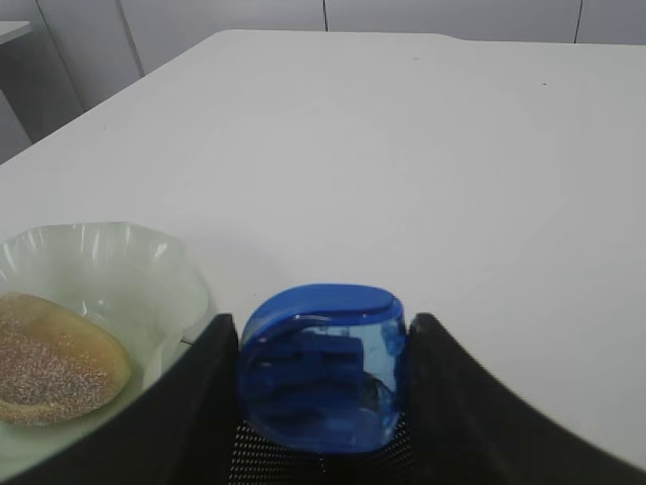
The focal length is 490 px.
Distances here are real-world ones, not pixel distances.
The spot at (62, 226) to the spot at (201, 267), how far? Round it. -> Looks like 11 centimeters.
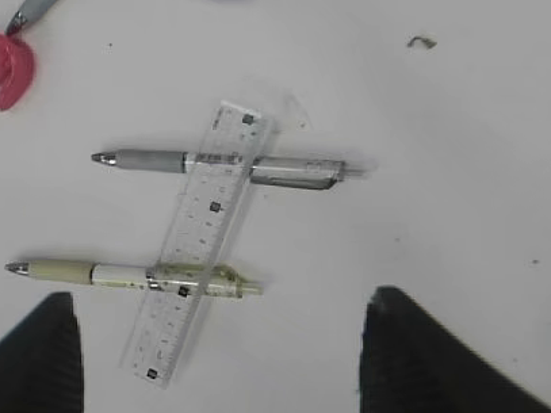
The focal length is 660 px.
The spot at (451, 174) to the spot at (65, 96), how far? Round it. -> Looks like 21 centimeters.
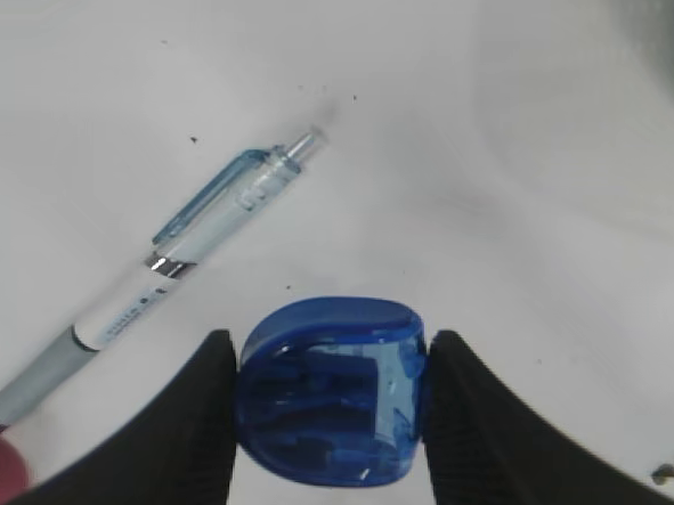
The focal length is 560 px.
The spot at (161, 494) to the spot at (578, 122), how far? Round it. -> Looks like 15 centimeters.
